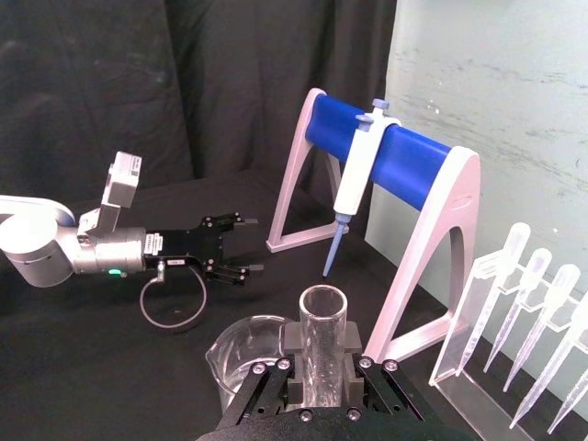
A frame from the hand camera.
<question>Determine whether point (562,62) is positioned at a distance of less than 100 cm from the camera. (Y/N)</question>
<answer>Y</answer>
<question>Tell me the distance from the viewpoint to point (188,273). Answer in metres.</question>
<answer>Depth: 0.584 m.</answer>
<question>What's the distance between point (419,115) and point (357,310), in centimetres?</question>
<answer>approx 52.8 cm</answer>
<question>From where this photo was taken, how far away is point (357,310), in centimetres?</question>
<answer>53.4 cm or so.</answer>
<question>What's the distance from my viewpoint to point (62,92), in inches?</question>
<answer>Somewhere near 26.5 in.</answer>
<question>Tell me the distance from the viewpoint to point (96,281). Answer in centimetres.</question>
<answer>Its depth is about 56.3 cm.</answer>
